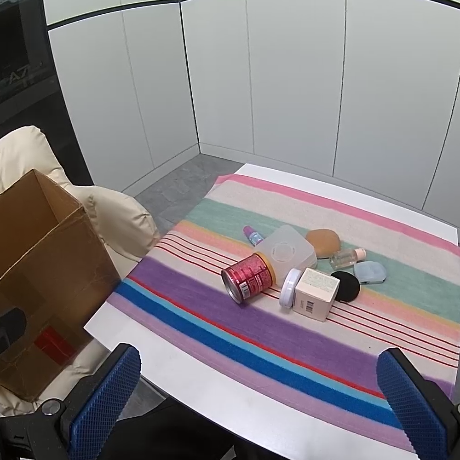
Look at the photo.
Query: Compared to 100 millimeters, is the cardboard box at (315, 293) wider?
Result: No.
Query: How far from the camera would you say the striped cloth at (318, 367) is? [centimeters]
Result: Close to 34.9 centimeters.
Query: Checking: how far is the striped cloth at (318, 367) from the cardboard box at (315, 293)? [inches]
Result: Estimated: 3.9 inches.
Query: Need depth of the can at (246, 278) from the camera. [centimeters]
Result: Roughly 39.0 centimeters from the viewpoint.
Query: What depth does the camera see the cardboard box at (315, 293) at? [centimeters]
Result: It's about 36.7 centimeters away.
